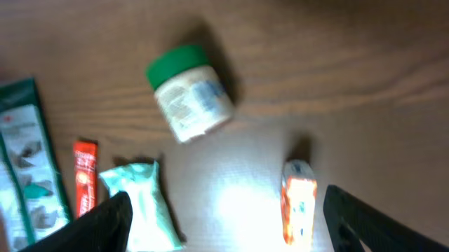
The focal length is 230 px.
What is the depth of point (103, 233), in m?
0.076
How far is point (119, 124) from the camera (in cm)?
30.5
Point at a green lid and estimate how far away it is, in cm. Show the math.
Pixel: (186, 57)
Edge pixels: (147, 77), (202, 50)
Size in the image = √((202 - 147)² + (77 - 50)²) = 61 px
Physical size ≈ 6.0 cm
Depth = focal length · physical size / size in the image = 230 · 6.0 / 61 = 22.6 cm
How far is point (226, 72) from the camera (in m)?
0.264
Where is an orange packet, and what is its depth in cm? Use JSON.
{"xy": [85, 148], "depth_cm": 31.3}
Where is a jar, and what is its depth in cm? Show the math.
Pixel: (192, 99)
Edge pixels: (169, 52), (208, 130)
Size in the image = √((208 - 169)² + (130 - 52)²) = 87 px
Physical size ≈ 8.1 cm
Depth = focal length · physical size / size in the image = 230 · 8.1 / 87 = 21.4 cm
